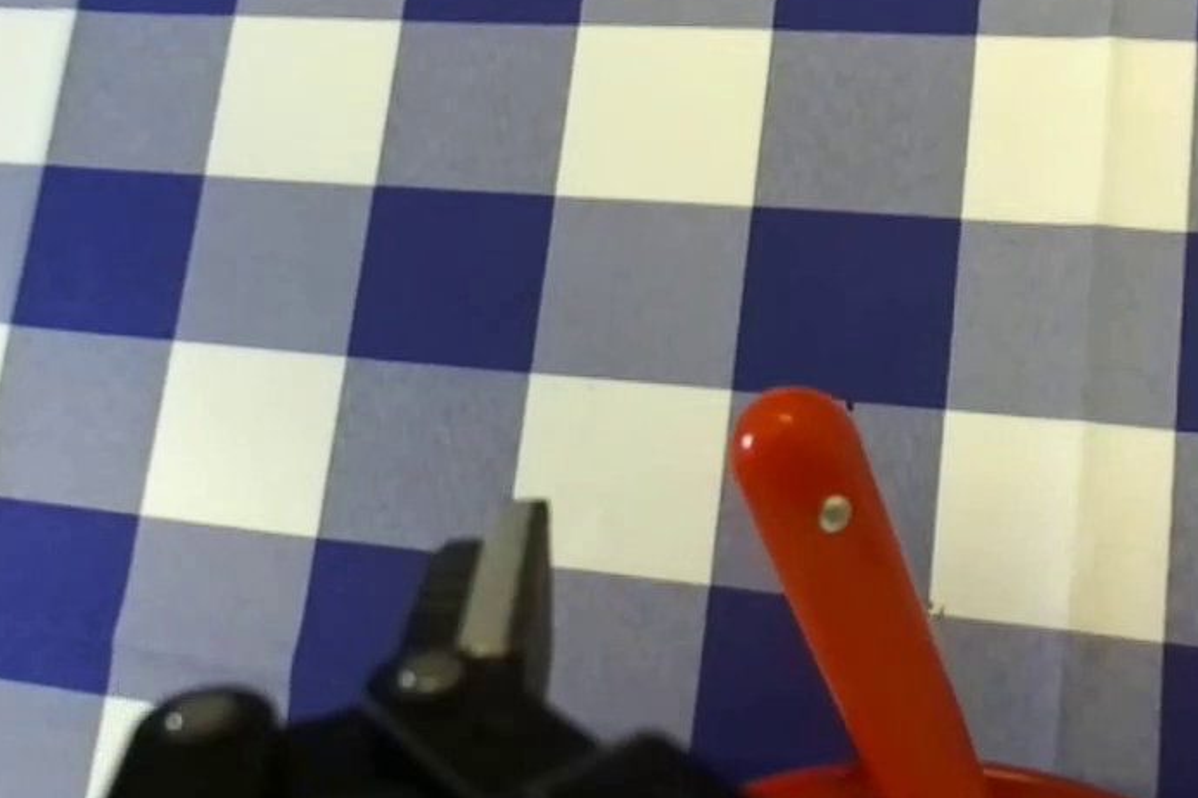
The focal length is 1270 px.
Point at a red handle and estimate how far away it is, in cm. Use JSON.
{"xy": [801, 468], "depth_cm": 16.2}
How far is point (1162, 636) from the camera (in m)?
0.242
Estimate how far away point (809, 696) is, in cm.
25.3
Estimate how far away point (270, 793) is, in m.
0.101
